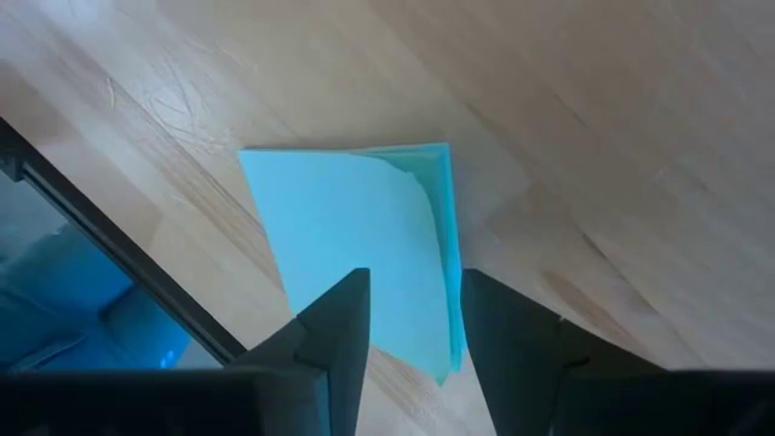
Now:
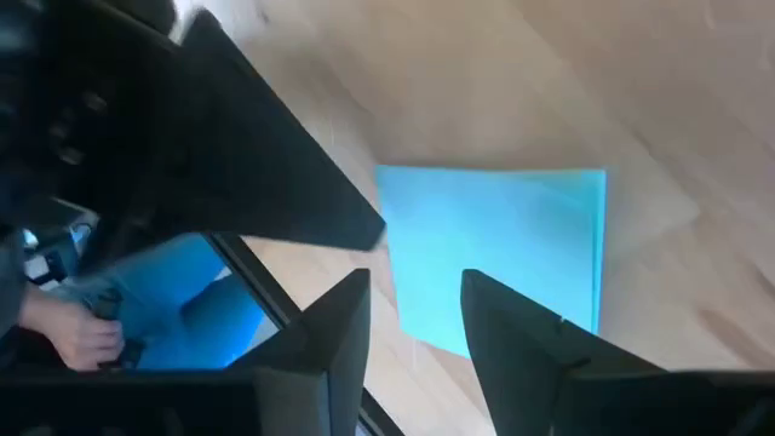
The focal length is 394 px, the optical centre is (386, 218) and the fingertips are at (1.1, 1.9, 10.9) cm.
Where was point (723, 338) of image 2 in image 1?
[565, 297]
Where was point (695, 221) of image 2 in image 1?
[529, 191]
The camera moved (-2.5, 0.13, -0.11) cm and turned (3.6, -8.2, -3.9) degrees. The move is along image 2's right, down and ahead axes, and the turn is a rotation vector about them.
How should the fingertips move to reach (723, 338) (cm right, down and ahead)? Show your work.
Match in image 1: (565, 297)
Lens distortion: small
With the camera's turn undone = (565, 297) rotated by (-3.6, 8.2, 3.9) degrees = (635, 346)
Disparity in x = 635 - 723 = -88 px
Pixels from centre = 635 - 386 = 249 px
Depth = (focal length * move right - pixels from centre * move ahead) / disparity = (394 * (-2.5) - 249 * (-0.11)) / (-88) = (-985 - (-27.39)) / (-88) = -957.61 / (-88) = 10.9 cm
Right of the camera = (x - centre x) * depth / focal length = (723 - 386) * 10.9 / 394 = 9.3 cm
Down from the camera = (y - centre y) * depth / focal length = (338 - 218) * 10.9 / 394 = 3.3 cm
From the fingertips = (right, down, depth) - fingertips = (9.3, 3.3, 10.9) - (1.1, 1.9, 10.9) = (8.2, 1.4, 0.0) cm
Between the fingers? no
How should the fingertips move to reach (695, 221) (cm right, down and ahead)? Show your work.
Match in image 1: (529, 191)
Lens distortion: small
With the camera's turn undone = (529, 191) rotated by (-3.6, 8.2, 3.9) degrees = (597, 227)
Disparity in x = 597 - 695 = -98 px
Pixels from centre = 597 - 386 = 211 px
Depth = (focal length * move right - pixels from centre * move ahead) / disparity = (394 * (-2.5) - 211 * (-0.11)) / (-98) = (-985 - (-23.21)) / (-98) = -961.79 / (-98) = 9.8 cm
Right of the camera = (x - centre x) * depth / focal length = (695 - 386) * 9.8 / 394 = 7.7 cm
Down from the camera = (y - centre y) * depth / focal length = (221 - 218) * 9.8 / 394 = 0.1 cm
From the fingertips = (right, down, depth) - fingertips = (7.7, 0.1, 9.8) - (1.1, 1.9, 10.9) = (6.6, -1.8, -1.1) cm
Between the fingers? no
